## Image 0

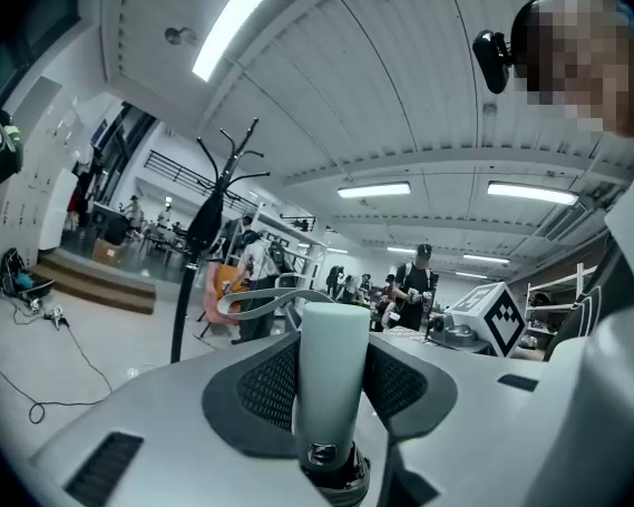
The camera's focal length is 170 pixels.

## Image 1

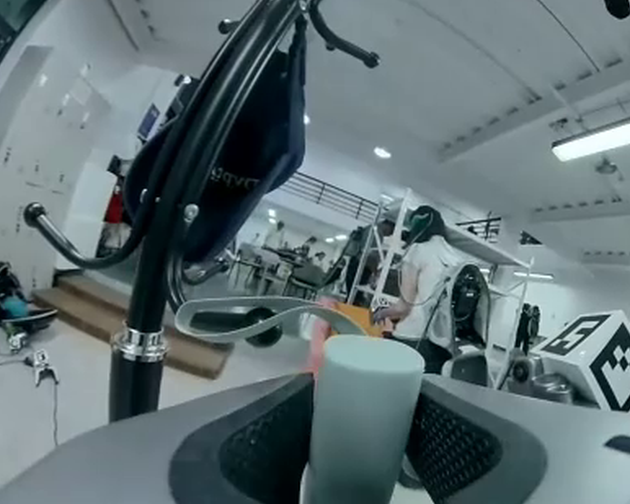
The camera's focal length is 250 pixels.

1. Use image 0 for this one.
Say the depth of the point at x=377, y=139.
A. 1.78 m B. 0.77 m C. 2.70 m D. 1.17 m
A
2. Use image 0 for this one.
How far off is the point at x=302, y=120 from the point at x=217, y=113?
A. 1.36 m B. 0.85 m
A
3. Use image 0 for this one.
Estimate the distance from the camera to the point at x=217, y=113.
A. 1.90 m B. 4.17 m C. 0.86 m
A
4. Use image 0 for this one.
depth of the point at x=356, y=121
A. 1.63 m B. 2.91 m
A
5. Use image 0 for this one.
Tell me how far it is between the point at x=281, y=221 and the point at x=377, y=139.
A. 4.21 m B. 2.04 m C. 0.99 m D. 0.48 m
B
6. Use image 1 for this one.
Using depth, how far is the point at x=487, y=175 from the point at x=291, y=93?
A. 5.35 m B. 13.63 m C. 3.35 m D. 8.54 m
C
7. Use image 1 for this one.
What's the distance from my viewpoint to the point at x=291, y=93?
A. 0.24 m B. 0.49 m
A
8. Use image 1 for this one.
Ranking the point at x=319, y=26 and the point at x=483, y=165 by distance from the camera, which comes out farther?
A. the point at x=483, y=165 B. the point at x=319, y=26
A
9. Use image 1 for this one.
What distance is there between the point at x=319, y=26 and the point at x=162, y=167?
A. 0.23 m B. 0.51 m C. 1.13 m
A
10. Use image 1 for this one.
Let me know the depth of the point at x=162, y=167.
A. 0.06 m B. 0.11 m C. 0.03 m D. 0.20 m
D
